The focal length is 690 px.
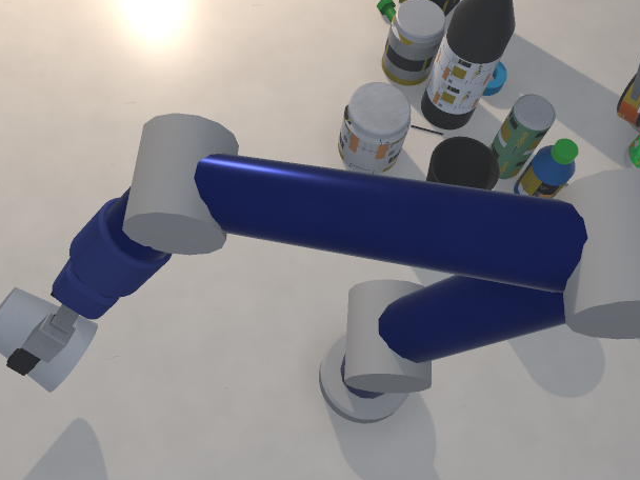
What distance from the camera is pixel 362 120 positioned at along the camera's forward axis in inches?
33.50

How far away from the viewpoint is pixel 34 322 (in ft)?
2.277

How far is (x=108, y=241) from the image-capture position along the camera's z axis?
582 millimetres

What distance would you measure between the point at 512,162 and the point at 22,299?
0.614m

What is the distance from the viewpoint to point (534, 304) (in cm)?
48.5

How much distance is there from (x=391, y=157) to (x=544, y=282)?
1.551 ft

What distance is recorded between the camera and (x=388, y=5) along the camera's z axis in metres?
1.036

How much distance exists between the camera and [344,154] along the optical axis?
3.025ft

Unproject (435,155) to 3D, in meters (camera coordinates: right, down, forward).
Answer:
(0.143, -0.105, 0.847)

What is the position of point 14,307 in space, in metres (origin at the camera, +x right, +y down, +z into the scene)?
(-0.304, 0.067, 0.690)

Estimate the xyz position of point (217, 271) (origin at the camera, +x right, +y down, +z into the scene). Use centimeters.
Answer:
(-12.9, 3.9, 86.6)

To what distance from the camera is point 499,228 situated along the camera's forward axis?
0.453 meters

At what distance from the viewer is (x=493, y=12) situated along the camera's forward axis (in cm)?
78.2

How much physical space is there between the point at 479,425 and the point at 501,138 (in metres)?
0.362

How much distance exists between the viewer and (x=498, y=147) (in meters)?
0.903
